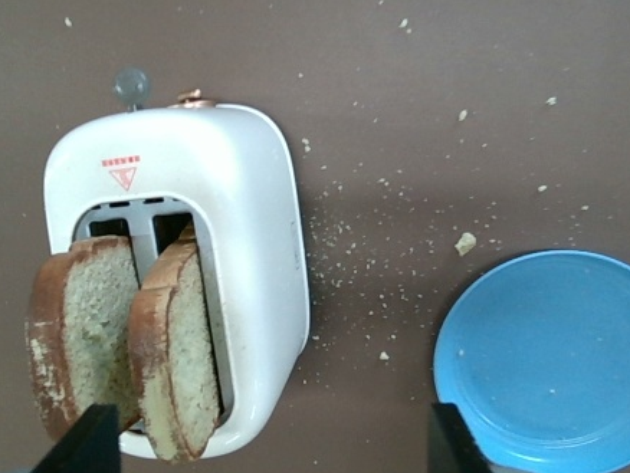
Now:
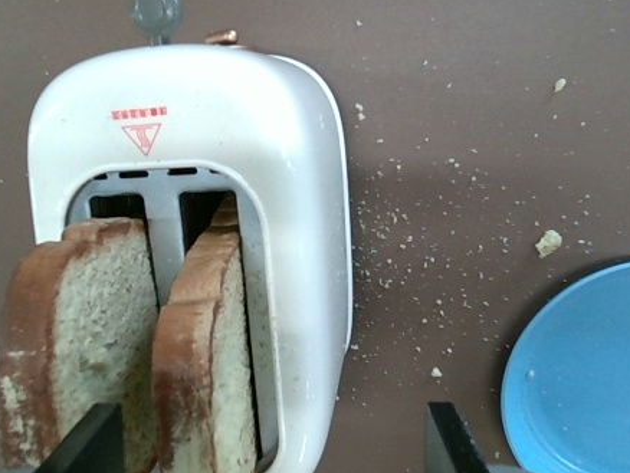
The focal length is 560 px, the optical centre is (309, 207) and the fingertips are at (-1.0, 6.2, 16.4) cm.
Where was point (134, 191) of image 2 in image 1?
[120, 217]
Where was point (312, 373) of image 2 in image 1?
[256, 343]
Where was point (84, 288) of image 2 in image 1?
[84, 283]
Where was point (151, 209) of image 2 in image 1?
[133, 228]
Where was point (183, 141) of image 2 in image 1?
[152, 179]
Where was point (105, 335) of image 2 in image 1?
[100, 316]
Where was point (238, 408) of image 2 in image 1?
[200, 369]
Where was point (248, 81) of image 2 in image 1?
[197, 134]
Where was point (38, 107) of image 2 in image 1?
[50, 159]
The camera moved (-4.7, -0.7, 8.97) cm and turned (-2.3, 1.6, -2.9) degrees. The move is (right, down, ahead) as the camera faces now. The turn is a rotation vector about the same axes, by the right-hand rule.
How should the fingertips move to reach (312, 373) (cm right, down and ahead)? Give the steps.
Match in image 1: (256, 343)
Lens distortion: small
With the camera's turn undone = (256, 343) rotated by (2.3, -1.6, 2.9) degrees = (234, 317)
Parallax in x = 234 − 312 = -78 px
Pixels from centre = 234 − 309 = -75 px
Depth = (focal length × move right − pixels from centre × move ahead) ÷ parallax = (560 × (-4.7) − (-75) × 8.97) ÷ (-78) = (-2632 − (-672.75)) ÷ (-78) = -1959.25 ÷ (-78) = 25.1 cm
Right of the camera = (x − centre x) × depth ÷ focal length = (312 − 309) × 25.1 ÷ 560 = 0.1 cm
Down from the camera = (y − centre y) × depth ÷ focal length = (373 − 207) × 25.1 ÷ 560 = 7.4 cm
From the fingertips = (right, down, depth) − fingertips = (0.1, 7.4, 25.1) − (-1.0, 6.2, 16.4) = (1.1, 1.2, 8.7) cm
Is that point where the fingertips would close? no
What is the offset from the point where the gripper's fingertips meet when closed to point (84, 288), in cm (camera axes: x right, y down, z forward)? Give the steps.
Match in image 1: (84, 283)
Lens distortion: small
With the camera's turn undone = (84, 283) rotated by (2.3, -1.6, 2.9) degrees = (64, 249)
Parallax in y = 249 − 288 = -39 px
Pixels from centre = 249 − 207 = 42 px
Depth = (focal length × move down − pixels from centre × move ahead) ÷ parallax = (560 × (-0.7) − 42 × 8.97) ÷ (-39) = (-392 − 376.74) ÷ (-39) = -768.74 ÷ (-39) = 19.7 cm
Right of the camera = (x − centre x) × depth ÷ focal length = (84 − 309) × 19.7 ÷ 560 = -7.9 cm
Down from the camera = (y − centre y) × depth ÷ focal length = (288 − 207) × 19.7 ÷ 560 = 2.8 cm
From the fingertips = (right, down, depth) − fingertips = (-7.9, 2.8, 19.7) − (-1.0, 6.2, 16.4) = (-6.9, -3.4, 3.3) cm
Is that point where the fingertips would close? no
